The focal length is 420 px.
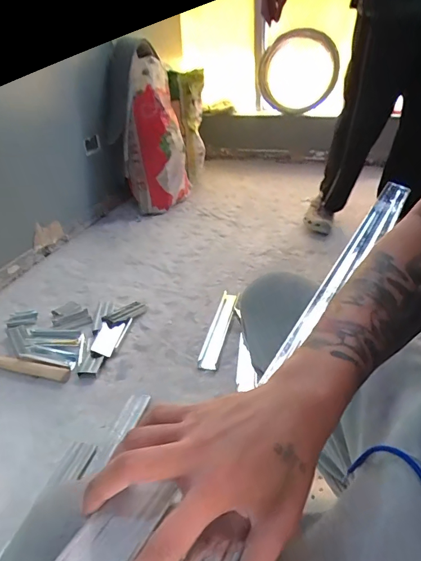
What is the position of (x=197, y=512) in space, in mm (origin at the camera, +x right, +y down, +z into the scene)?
(-7, 135, 243)

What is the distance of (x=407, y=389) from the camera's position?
43.6 centimetres

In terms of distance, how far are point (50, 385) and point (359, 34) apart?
4.186 feet

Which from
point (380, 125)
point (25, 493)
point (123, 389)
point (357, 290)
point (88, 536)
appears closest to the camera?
point (88, 536)

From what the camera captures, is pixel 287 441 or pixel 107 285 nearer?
pixel 287 441

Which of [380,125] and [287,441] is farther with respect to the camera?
[380,125]

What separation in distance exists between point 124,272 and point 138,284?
3.68 inches

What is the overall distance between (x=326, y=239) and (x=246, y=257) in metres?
0.347

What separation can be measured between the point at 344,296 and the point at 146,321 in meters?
0.908

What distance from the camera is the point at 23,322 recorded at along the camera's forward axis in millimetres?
1225

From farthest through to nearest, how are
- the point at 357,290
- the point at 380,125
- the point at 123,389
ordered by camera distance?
1. the point at 380,125
2. the point at 123,389
3. the point at 357,290

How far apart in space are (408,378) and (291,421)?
0.243 m

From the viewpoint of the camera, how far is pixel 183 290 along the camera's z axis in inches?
51.76

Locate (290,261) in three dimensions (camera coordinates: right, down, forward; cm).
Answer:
(28.2, -6.7, 147.6)

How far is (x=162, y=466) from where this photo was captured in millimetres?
258

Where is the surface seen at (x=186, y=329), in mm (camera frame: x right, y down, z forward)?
(-67, 138, 1169)

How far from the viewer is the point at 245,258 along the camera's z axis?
146.3 centimetres

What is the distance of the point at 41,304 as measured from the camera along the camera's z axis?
136.3 cm

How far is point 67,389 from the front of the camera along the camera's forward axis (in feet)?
3.246

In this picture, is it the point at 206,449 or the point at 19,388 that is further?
the point at 19,388

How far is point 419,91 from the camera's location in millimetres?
1293

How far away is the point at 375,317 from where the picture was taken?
13.13 inches

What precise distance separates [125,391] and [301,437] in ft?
2.465
